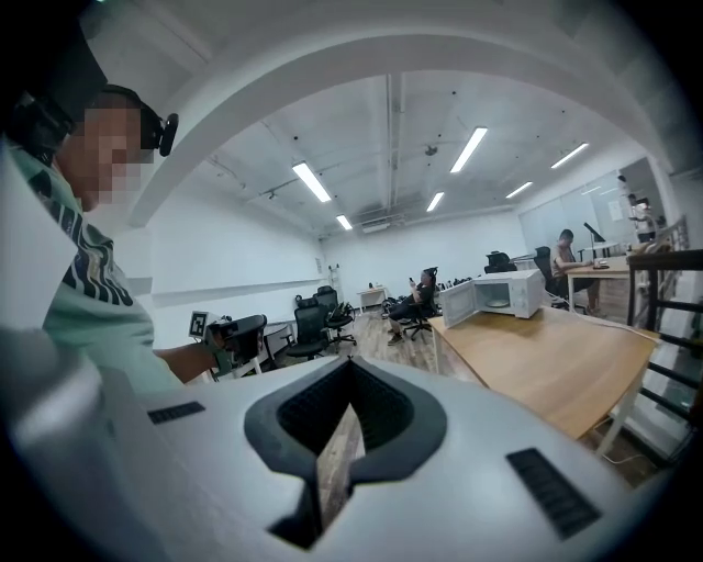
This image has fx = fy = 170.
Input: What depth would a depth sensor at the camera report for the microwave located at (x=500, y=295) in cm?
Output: 109
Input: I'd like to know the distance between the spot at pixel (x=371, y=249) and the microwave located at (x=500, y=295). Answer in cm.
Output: 522
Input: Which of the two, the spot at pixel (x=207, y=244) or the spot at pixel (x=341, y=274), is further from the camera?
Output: spot at pixel (x=341, y=274)
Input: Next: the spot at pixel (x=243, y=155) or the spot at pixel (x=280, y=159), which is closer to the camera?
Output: spot at pixel (x=243, y=155)
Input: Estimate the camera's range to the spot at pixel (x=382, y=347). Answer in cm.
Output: 262
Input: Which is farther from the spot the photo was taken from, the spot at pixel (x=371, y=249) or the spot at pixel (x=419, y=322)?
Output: spot at pixel (x=371, y=249)
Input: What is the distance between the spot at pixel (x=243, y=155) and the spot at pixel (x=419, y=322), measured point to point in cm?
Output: 409
